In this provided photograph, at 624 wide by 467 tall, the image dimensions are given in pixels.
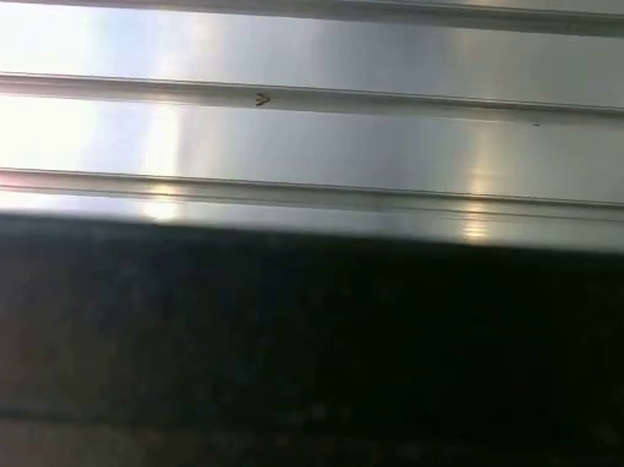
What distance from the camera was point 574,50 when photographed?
21.0 cm

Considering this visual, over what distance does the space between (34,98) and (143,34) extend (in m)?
0.05

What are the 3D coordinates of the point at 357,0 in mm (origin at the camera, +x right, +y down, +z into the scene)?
(19, -96, 205)

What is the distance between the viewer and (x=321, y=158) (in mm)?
201

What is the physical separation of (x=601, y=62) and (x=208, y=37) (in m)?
0.16

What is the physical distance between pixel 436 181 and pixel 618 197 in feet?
0.24

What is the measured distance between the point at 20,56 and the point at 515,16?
0.21 meters

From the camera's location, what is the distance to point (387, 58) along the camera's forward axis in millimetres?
204

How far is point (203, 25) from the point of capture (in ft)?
0.67

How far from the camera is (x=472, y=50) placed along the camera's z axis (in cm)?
20.7

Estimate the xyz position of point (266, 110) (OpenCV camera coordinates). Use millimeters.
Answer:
(-19, -51, 203)

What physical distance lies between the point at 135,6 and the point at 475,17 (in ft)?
0.47

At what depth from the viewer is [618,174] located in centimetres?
20.3

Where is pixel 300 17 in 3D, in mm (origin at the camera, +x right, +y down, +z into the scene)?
(-5, -90, 205)

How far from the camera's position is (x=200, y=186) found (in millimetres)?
197

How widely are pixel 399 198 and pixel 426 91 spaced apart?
46mm

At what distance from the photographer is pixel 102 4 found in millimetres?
204

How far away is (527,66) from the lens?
208 millimetres
